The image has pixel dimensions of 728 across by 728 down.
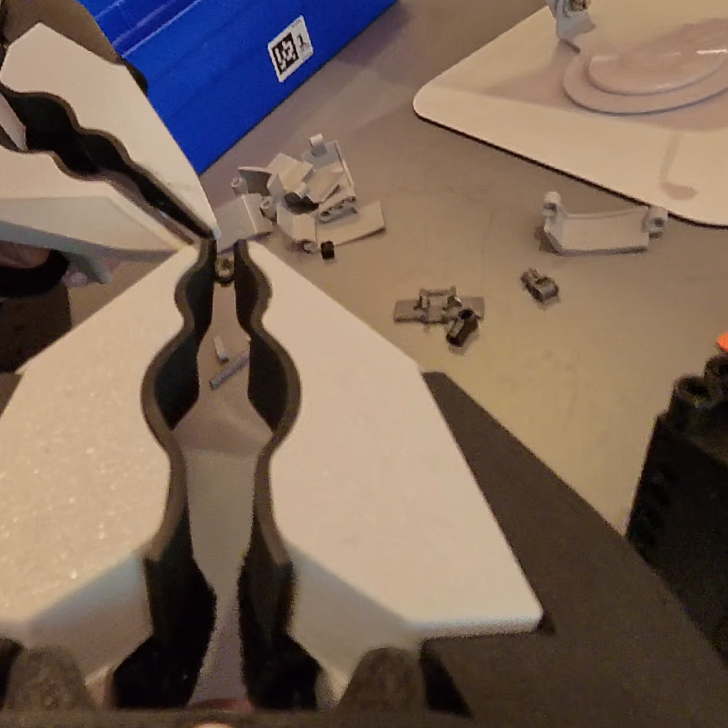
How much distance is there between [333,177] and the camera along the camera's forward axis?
37.3 cm

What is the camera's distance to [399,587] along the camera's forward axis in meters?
0.071

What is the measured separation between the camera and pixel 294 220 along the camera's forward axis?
1.181 ft

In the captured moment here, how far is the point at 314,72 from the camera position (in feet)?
1.640

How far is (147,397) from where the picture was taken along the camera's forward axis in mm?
86

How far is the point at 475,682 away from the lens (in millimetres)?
65

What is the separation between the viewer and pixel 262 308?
0.108 metres

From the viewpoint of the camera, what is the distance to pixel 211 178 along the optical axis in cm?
44.2

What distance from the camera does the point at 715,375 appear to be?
0.451 ft
